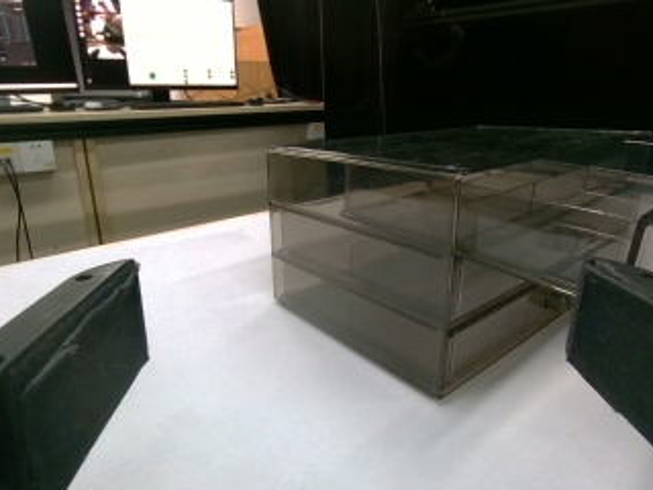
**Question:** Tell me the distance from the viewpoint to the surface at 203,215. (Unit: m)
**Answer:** Roughly 1.199 m.

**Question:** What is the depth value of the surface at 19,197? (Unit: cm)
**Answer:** 91.5 cm.

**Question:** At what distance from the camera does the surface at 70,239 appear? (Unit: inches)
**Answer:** Its depth is about 39.5 in.

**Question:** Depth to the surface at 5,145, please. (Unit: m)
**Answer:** I'd say 0.877 m.

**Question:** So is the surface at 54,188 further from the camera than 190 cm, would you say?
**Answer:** Nope

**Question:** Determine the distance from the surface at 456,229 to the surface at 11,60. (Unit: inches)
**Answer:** My estimate is 44.7 in.

